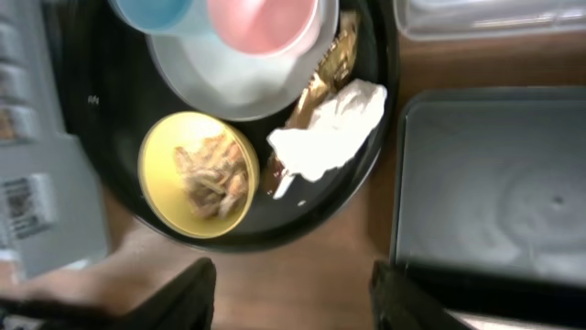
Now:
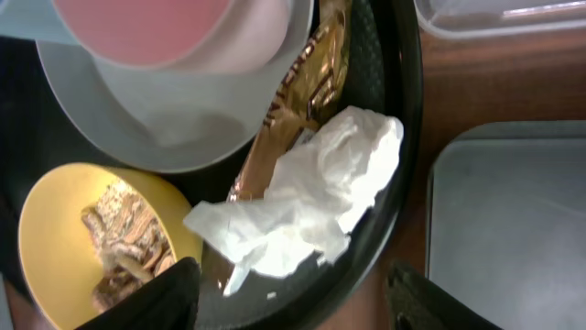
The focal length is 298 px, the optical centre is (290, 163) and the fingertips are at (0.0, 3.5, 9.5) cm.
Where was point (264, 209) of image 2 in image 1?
[309, 133]
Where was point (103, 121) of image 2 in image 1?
[192, 87]
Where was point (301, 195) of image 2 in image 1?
[328, 127]
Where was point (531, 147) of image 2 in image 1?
[461, 105]
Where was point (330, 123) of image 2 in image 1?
[344, 88]
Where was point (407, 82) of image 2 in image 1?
[390, 65]
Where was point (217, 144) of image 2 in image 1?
[271, 102]
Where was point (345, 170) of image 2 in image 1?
[354, 113]
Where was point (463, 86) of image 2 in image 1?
[424, 68]
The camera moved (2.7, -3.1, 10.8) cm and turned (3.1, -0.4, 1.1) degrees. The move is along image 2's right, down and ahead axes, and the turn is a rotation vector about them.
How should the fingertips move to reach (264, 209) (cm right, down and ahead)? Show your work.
In image 1: (309, 133)
Lens distortion: small
With the camera's turn undone = (309, 133) rotated by (-3.1, 0.4, -1.1) degrees = (311, 149)
Parallax in y = 149 - 209 = -60 px
Pixels from centre = 149 - 163 = -14 px
Depth = (focal length * move down - pixels from centre * move ahead) / parallax = (298 * (-3.1) - (-14) * 10.8) / (-60) = (-923.8 - (-151.2)) / (-60) = -772.6 / (-60) = 12.9 cm
Right of the camera = (x - centre x) * depth / focal length = (264 - 290) * 12.9 / 298 = -1.1 cm
Down from the camera = (y - centre y) * depth / focal length = (209 - 163) * 12.9 / 298 = 2.0 cm
From the fingertips = (right, down, depth) - fingertips = (-1.1, 2.0, 12.9) - (0.0, 3.5, 9.5) = (-1.1, -1.5, 3.4) cm
Between the fingers? no
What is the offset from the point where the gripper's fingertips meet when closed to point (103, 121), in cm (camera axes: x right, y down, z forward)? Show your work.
In image 1: (192, 87)
Lens distortion: small
With the camera's turn undone = (192, 87) rotated by (-3.1, 0.4, -1.1) degrees = (194, 106)
Parallax in x = 194 - 103 = 91 px
Pixels from centre = 194 - 290 = -96 px
Depth = (focal length * move right - pixels from centre * move ahead) / parallax = (298 * 2.7 - (-96) * 10.8) / 91 = (804.6 - (-1036.8)) / 91 = 1841.4 / 91 = 20.2 cm
Right of the camera = (x - centre x) * depth / focal length = (103 - 290) * 20.2 / 298 = -12.7 cm
Down from the camera = (y - centre y) * depth / focal length = (121 - 163) * 20.2 / 298 = -2.8 cm
From the fingertips = (right, down, depth) - fingertips = (-12.7, -2.8, 20.2) - (0.0, 3.5, 9.5) = (-12.7, -6.3, 10.7) cm
Between the fingers? no
